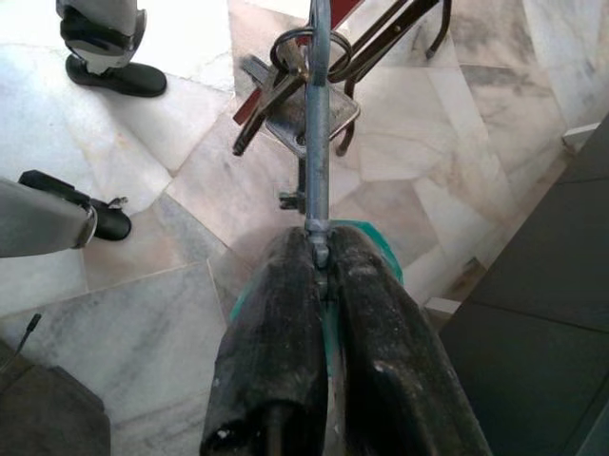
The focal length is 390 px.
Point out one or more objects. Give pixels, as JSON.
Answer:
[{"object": "key ring", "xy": [302, 50]}]

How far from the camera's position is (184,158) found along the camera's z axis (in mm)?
830

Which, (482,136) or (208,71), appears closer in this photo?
(208,71)

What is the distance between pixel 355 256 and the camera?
7.9 centimetres

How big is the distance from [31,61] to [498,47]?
1.180 meters

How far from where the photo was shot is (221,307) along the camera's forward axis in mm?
846

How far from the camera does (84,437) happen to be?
23.96 inches

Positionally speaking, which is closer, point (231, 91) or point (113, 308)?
point (113, 308)

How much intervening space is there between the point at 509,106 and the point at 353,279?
4.098 feet

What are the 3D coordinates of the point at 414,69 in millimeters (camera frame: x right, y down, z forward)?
(289, -416, 1025)

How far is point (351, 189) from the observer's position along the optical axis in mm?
954

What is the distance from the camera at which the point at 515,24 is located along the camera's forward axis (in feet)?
3.761

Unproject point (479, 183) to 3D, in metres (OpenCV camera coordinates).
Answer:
(0.481, -0.113, 1.065)

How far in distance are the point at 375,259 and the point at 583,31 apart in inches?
62.68

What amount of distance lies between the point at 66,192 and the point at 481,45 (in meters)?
1.129

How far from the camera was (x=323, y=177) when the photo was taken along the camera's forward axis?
98 mm

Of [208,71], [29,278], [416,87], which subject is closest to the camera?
[29,278]

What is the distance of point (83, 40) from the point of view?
45.8 centimetres
